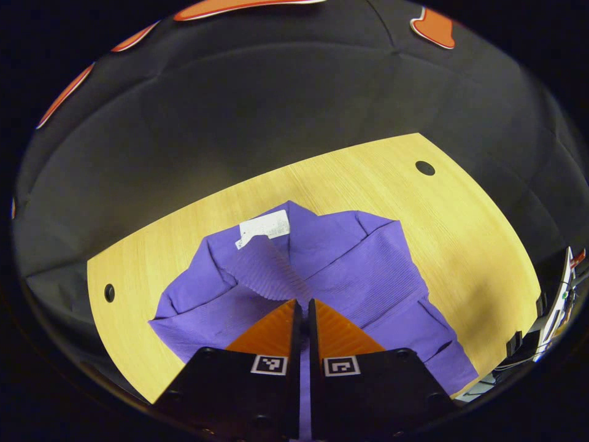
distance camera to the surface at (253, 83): 20.9 cm
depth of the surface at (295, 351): 7.6 cm
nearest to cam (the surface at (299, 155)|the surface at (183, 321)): the surface at (183, 321)
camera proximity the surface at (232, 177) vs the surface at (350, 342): the surface at (350, 342)
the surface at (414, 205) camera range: 36.8 cm
